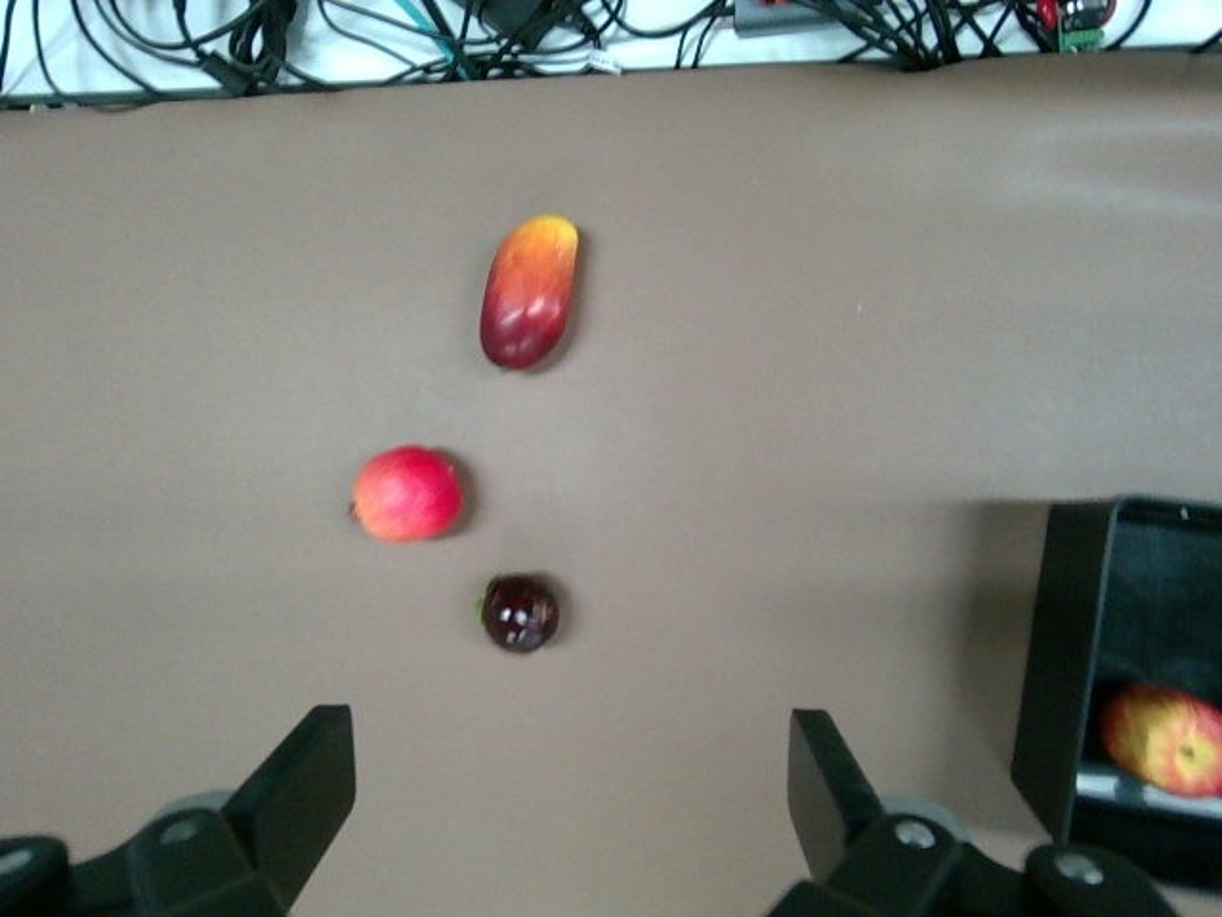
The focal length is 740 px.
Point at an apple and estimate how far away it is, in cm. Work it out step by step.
Location: (1163, 740)
Endpoints: (1160, 686), (1160, 789)
Size in pixels = 789 - 686 = 103 px
Real size: about 6.7 cm
Distance = focal length * real size / size in pixels = 740 * 6.7 / 103 = 48.1 cm
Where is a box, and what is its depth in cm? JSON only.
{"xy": [1056, 648], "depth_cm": 50.9}
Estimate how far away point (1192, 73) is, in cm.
54.0
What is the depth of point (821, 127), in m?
0.57
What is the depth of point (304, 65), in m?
0.62
